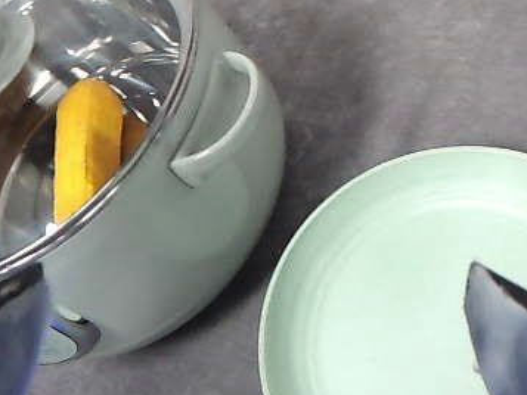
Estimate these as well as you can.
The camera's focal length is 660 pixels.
### Is the corn @ (86, 149) on the left or right of the gripper as seen in the photo?
Left

### How far from the camera would you say the corn @ (86, 149) is? (Unit: millimeters)
422 millimeters

